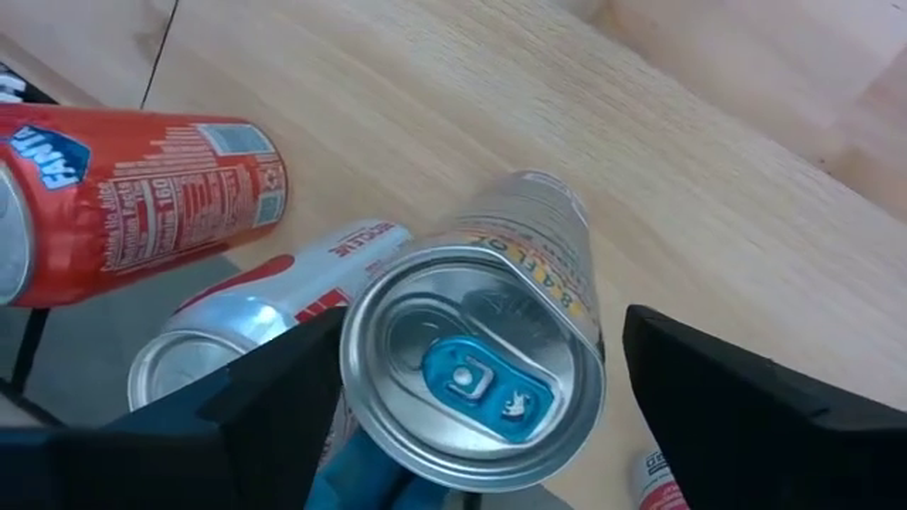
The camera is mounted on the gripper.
(1) my fingertips and the can at <475, 361>, less than 3cm apart?
Solution: yes
